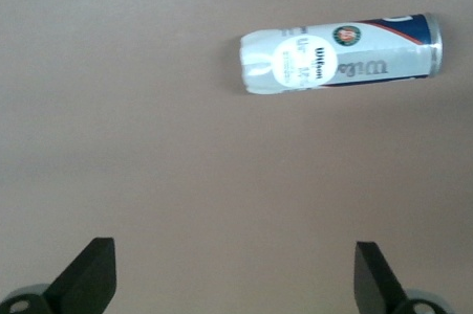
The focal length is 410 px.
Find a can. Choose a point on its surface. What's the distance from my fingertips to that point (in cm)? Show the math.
Where the fingertips would meet: at (235, 264), depth: about 16.4 cm
Can: at (341, 53), depth: about 43.7 cm
Ahead = object depth - fingertip depth = 43.7 - 16.4 = 27.3 cm
Right of the fingertips: about 9.6 cm
Down from the fingertips: about -12.4 cm
Straight-line distance = sqrt(ahead^2 + right^2 + down^2) = sqrt(27.3^2 + 9.6^2 + (-12.4)^2) = 31.5 cm
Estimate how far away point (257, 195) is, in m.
0.565
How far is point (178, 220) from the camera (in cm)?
58.3
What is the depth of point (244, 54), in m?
0.452
